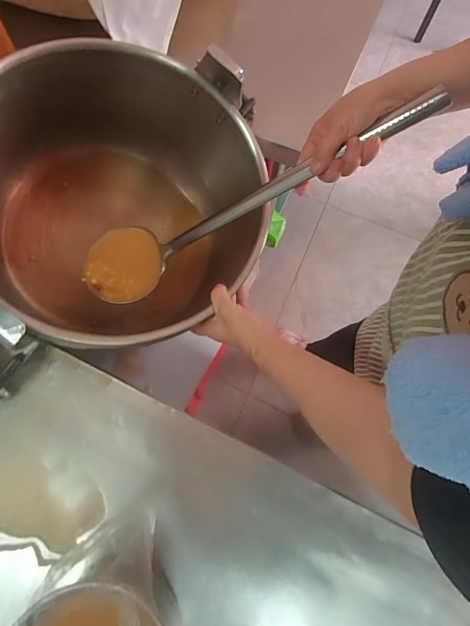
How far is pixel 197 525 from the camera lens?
42.6 cm

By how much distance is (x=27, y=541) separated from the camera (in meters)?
0.411

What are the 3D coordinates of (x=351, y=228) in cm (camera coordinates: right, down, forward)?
(44.3, -34.9, 135.6)

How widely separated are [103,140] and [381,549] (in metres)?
0.729

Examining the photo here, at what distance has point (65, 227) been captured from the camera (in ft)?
2.188

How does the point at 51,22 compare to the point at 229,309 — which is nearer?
the point at 229,309

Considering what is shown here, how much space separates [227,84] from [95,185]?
353 mm

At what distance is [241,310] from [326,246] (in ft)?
3.151

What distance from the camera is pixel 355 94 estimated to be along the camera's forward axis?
0.334 meters

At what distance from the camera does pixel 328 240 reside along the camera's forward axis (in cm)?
133.8

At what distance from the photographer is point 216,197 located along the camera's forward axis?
2.336 feet

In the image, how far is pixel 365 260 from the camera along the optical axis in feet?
4.446

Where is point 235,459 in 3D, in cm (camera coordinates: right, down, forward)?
(-0.1, 14.3, 44.5)

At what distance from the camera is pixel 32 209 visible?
2.084 feet

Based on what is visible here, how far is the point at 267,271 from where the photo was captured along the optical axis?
4.224ft

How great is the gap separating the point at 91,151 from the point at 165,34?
0.264m

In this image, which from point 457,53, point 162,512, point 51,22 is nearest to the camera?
point 457,53

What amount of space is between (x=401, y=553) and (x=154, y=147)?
2.406ft

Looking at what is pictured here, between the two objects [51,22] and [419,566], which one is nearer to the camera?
[419,566]

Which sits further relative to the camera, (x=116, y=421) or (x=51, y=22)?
(x=51, y=22)

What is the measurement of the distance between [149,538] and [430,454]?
0.870 feet

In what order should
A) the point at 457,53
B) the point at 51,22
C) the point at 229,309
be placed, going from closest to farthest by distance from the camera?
the point at 457,53, the point at 229,309, the point at 51,22

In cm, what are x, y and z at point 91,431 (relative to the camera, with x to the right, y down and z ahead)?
(-15.6, 11.4, 44.1)
